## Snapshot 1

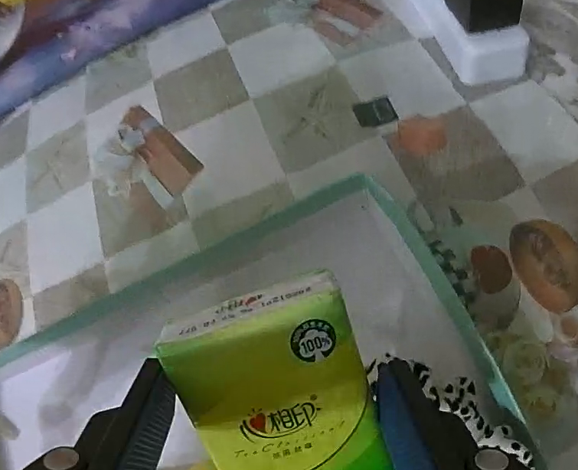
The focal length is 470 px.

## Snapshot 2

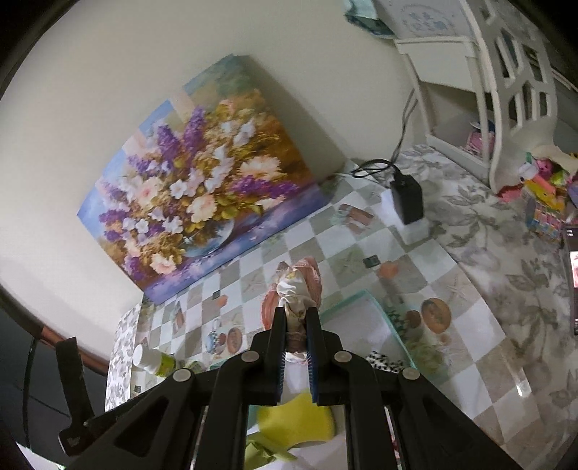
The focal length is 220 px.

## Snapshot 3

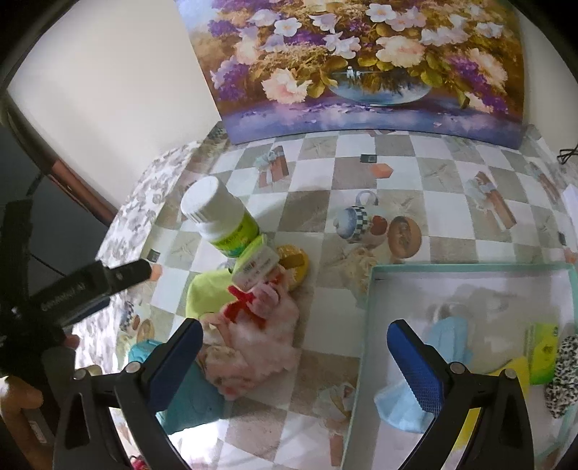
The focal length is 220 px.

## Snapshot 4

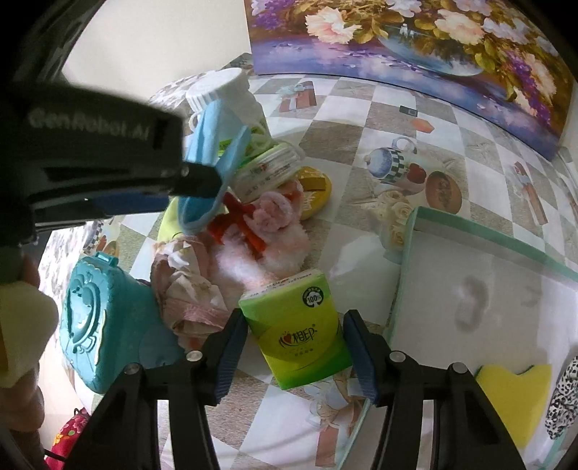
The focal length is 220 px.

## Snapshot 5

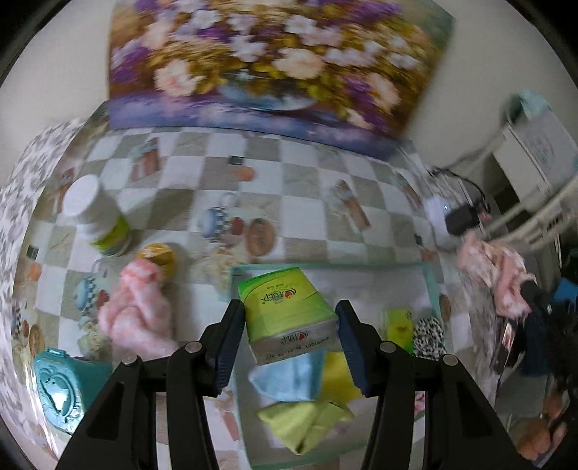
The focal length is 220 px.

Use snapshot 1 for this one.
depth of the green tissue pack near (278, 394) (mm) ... 109
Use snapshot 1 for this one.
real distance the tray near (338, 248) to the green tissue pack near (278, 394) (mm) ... 139
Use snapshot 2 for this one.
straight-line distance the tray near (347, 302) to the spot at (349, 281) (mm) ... 50
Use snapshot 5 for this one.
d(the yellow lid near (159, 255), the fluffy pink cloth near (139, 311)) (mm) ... 70
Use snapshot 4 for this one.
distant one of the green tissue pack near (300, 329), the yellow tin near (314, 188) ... yellow tin
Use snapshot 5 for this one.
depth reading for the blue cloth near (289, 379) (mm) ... 165
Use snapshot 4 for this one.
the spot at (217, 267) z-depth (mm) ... 134
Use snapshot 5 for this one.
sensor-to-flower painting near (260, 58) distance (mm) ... 251
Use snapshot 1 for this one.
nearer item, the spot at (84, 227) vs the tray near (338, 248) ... tray near (338, 248)
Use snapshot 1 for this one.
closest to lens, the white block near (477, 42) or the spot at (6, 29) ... white block near (477, 42)
